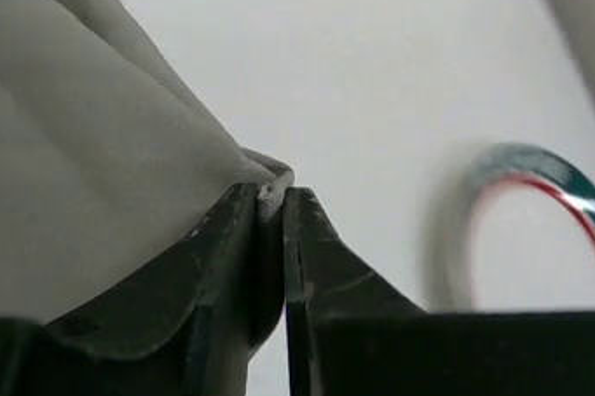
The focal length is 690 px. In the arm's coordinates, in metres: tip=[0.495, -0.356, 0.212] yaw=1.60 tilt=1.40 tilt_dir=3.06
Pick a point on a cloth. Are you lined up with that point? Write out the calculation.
Cloth: at (7, 100)
Where the gripper would land if lowered vertically: (62, 341)
Gap right in the picture ≈ -0.043 m
Gap up in the picture ≈ 0.106 m
Picture right, in the arm's axes = (cos(yaw), sin(yaw)) = (cos(1.60), sin(1.60)) = (-0.029, 1.000)
Picture up, in the arm's axes = (-sin(yaw), cos(yaw)) = (-1.000, -0.029)
Move = gap right × picture right + gap up × picture up = -0.043 × (-0.029, 1.000) + 0.106 × (-1.000, -0.029) = (-0.105, -0.046) m
Target = tip + move = (0.495, -0.356) + (-0.105, -0.046) = (0.390, -0.402) m
Distance to move = √((-0.105)² + (-0.046)²) = 0.115 m
Lined up (within 0.02 m)? 0.115 ≥ 0.02, so no
